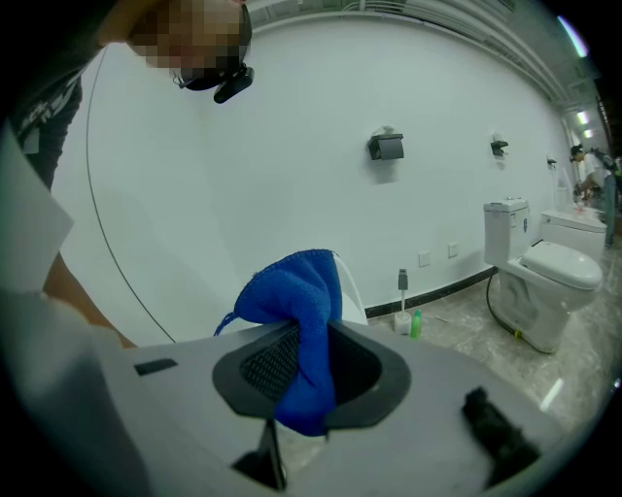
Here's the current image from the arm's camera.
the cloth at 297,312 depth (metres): 0.099
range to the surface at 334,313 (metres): 0.112
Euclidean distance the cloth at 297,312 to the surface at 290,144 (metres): 0.931
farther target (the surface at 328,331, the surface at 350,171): surface at 350,171
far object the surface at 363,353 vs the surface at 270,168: surface at 270,168
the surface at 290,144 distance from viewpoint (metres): 0.749
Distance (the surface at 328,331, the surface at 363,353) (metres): 0.037
